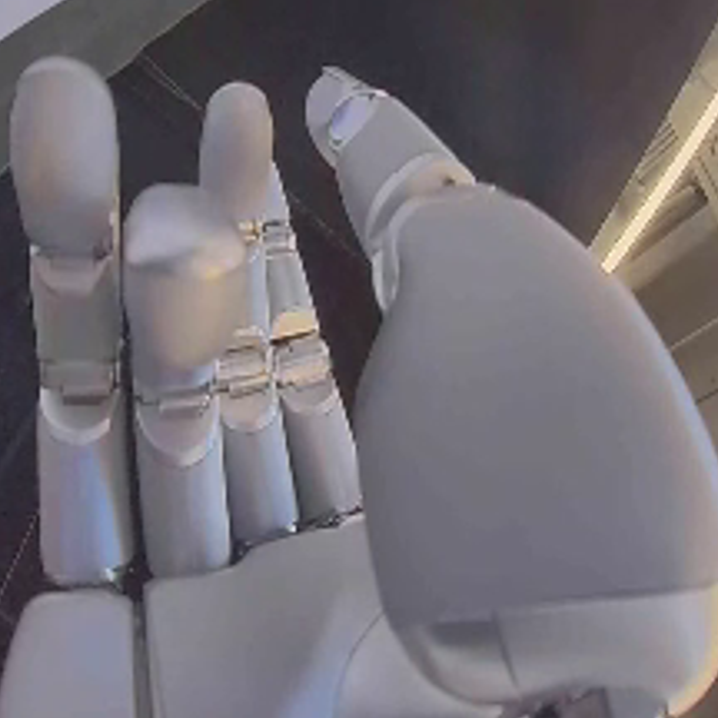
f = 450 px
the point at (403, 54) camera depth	101 centimetres
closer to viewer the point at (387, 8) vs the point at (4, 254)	the point at (4, 254)
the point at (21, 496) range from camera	63 centimetres
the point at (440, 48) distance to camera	101 centimetres
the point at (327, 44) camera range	98 centimetres
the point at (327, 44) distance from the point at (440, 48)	29 centimetres
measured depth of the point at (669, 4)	94 centimetres
